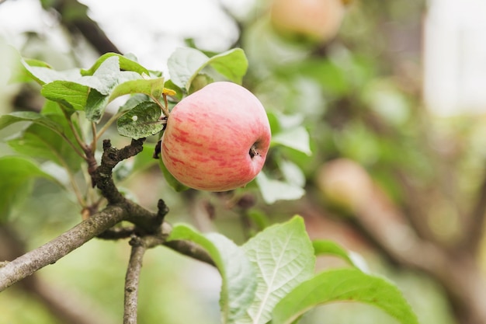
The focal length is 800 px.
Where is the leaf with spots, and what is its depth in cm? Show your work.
Position in the image: (140, 121)
Endpoints: (118, 130), (161, 113)
Span in the image = √((161 - 118)² + (130 - 113)²) = 46 px
Physical span ≈ 2.7 cm
Distance from the camera = focal length × physical span / span in the image = 800 × 2.7 / 46 = 47.0 cm
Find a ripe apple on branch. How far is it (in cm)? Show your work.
Position in the image: (216, 138)
Endpoints: (176, 179), (256, 98)
Span in the image = √((256 - 176)² + (179 - 98)²) = 114 px
Physical span ≈ 6.8 cm
Distance from the camera = focal length × physical span / span in the image = 800 × 6.8 / 114 = 47.7 cm
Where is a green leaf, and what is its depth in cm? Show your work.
Position in the image: (200, 60)
Endpoints: (168, 67), (247, 63)
Span in the image = √((247 - 168)² + (67 - 63)²) = 79 px
Physical span ≈ 5.1 cm
Distance from the camera = focal length × physical span / span in the image = 800 × 5.1 / 79 = 51.6 cm
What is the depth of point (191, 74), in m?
0.510
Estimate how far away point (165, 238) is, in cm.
52.7
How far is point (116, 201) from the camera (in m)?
0.497
